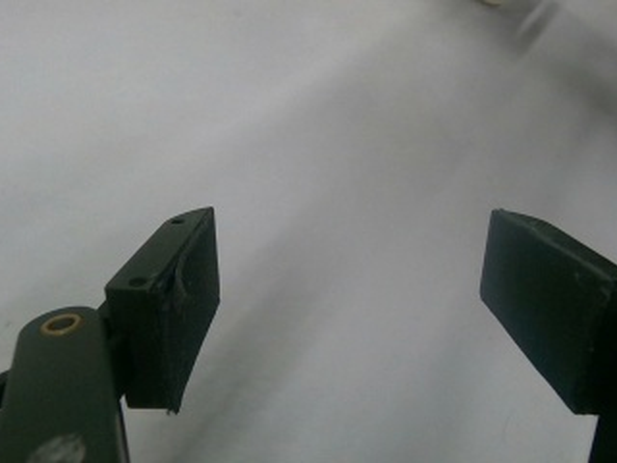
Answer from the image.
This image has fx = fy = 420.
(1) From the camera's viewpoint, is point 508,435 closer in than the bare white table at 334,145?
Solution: yes
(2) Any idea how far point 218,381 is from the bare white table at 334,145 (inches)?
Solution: 4.7 inches
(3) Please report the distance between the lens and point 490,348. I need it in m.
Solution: 0.171 meters
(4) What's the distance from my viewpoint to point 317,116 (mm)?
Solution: 210 millimeters
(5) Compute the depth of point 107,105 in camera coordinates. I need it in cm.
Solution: 18.0 centimeters
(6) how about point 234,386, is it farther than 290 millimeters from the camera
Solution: no
